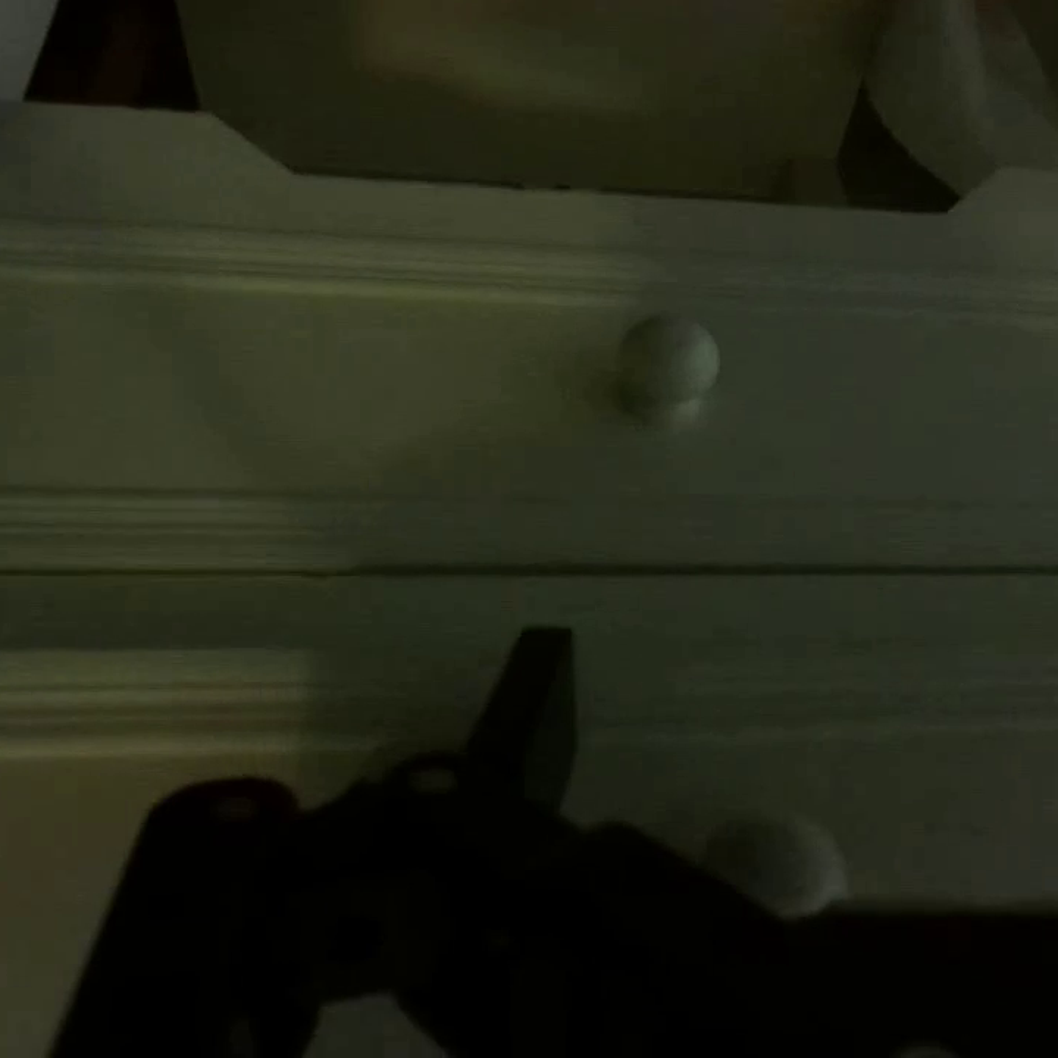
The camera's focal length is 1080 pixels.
I'd like the distance from the camera to the top drawer.
7 in from the camera.

Checking: how far is the round white knob at x=776, y=879 from my camera right now?
6 in or so.

How far into the scene is the small round knob at x=672, y=354, counting from the camera?
8 in, roughly.

